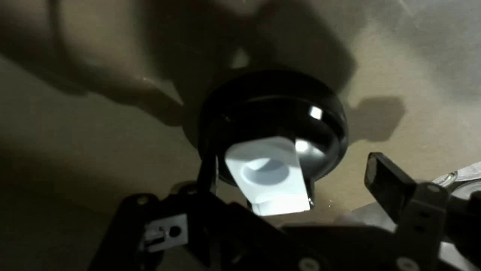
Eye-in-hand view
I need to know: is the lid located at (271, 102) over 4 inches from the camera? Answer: yes
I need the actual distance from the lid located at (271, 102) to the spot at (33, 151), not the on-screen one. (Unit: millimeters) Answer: 189 millimeters
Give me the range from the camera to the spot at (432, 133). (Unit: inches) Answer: 7.4 inches
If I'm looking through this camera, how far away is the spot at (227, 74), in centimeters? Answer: 15.3 centimeters
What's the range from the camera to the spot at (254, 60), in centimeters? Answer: 14.7 centimeters
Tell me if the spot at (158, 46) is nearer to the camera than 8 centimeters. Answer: no
